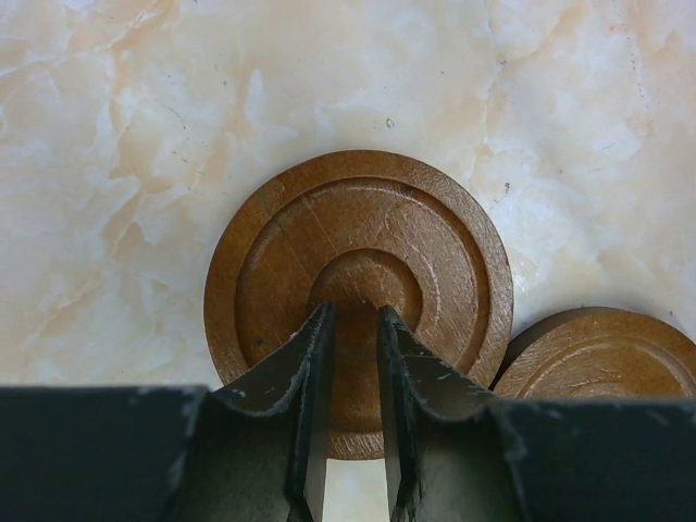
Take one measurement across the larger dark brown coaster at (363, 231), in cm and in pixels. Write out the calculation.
True span ≈ 10.9 cm
Edge pixels: (237, 212), (489, 383)
Span in the image = √((489 - 237)² + (383 - 212)²) = 305 px
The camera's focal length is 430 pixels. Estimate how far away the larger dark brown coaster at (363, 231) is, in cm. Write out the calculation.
Depth = focal length × true span / span in the image = 430 × 10.9 / 305 = 15.4 cm
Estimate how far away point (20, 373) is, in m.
0.145
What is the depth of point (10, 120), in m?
0.139
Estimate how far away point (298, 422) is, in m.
0.063
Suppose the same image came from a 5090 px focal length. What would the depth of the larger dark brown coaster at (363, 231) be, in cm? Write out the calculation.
Depth = focal length × true span / span in the image = 5090 × 10.9 / 305 = 181.9 cm
